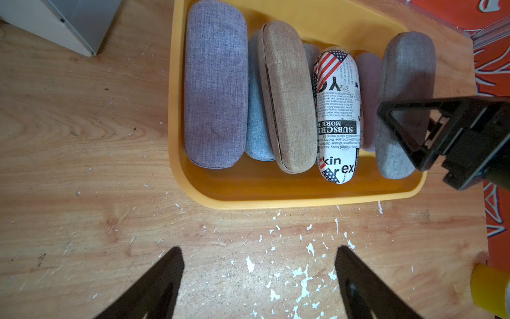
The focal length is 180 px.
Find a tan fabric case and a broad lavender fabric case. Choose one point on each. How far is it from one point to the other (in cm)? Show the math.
Tan fabric case: at (287, 95), depth ≈ 18.7 cm
Broad lavender fabric case: at (216, 38), depth ≈ 17.6 cm
Difference across the image ≈ 8.7 cm
Depth difference = 18.7 - 17.6 = 1.1 cm
Distance = √(difference across the image² + depth difference²) = √(8.7² + 1.1²) = 8.8 cm
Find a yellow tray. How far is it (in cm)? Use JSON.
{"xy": [340, 22], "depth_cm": 25.9}
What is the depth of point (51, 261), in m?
0.174
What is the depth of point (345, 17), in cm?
25.2
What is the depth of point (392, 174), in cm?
22.6
